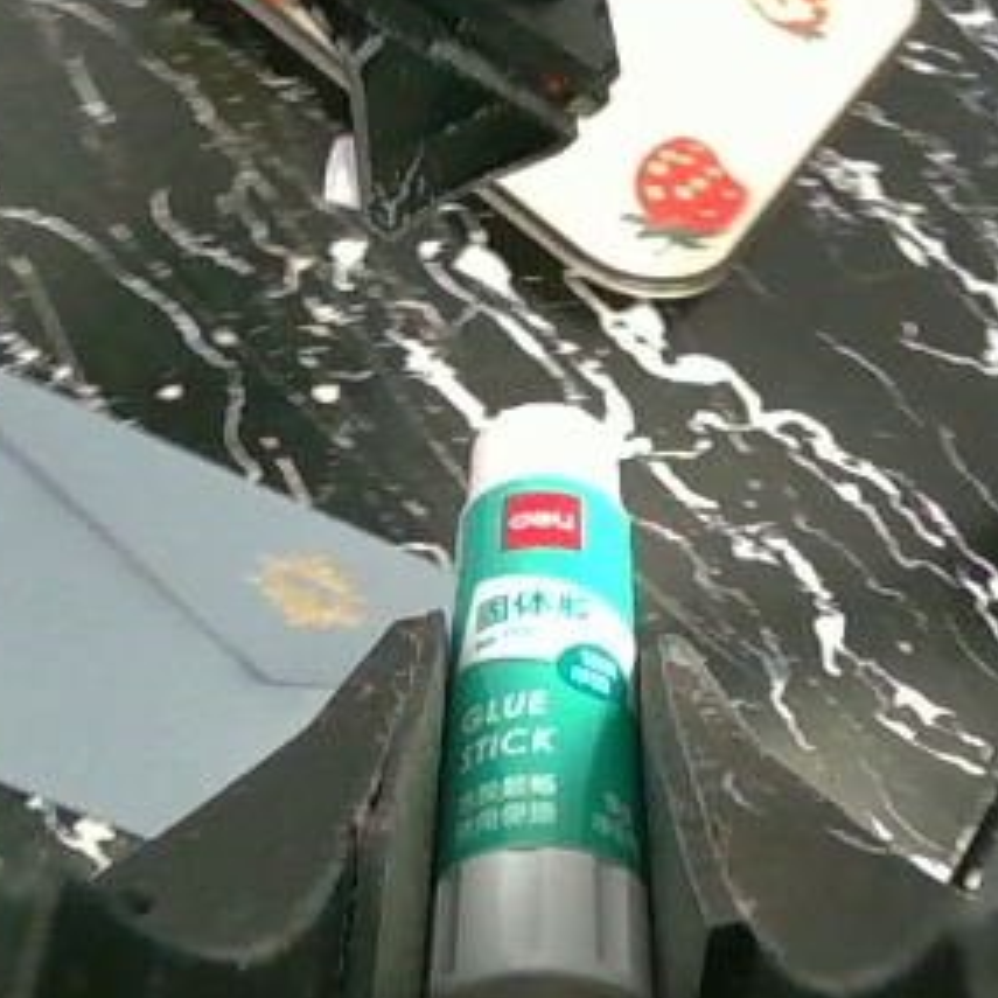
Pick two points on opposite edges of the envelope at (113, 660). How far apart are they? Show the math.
Real span ≈ 10.6 cm
Edge pixels: (51, 799), (202, 464)
Apparent span = √((202 - 51)² + (799 - 464)²) = 367 px
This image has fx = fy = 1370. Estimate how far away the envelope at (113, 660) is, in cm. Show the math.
Distance = focal length × real span / apparent span = 1370 × 10.6 / 367 = 39.6 cm
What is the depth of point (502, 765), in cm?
12.0
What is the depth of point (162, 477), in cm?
40.6
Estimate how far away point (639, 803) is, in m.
0.122
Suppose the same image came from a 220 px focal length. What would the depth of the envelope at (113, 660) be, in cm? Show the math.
Distance = focal length × real span / apparent span = 220 × 10.6 / 367 = 6.4 cm
